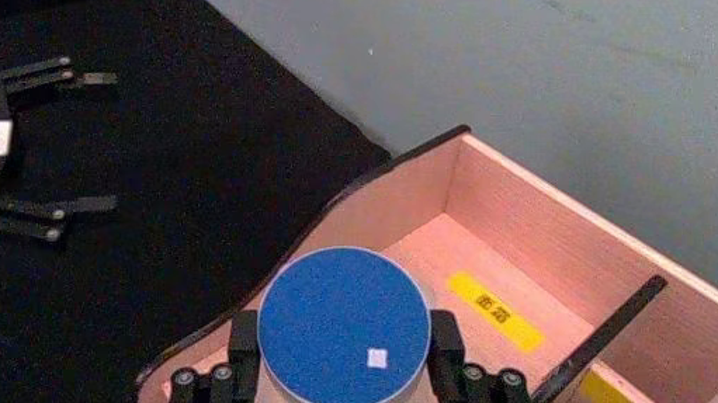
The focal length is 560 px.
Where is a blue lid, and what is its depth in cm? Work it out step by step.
Pixel: (344, 320)
Edge pixels: (259, 329), (429, 329)
Size in the image = 429 - 259 = 170 px
Actual size ~ 4.5 cm
Depth = focal length * actual size / size in the image = 560 * 4.5 / 170 = 14.8 cm
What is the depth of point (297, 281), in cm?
15.3
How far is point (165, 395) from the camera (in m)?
0.232
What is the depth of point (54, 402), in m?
0.307
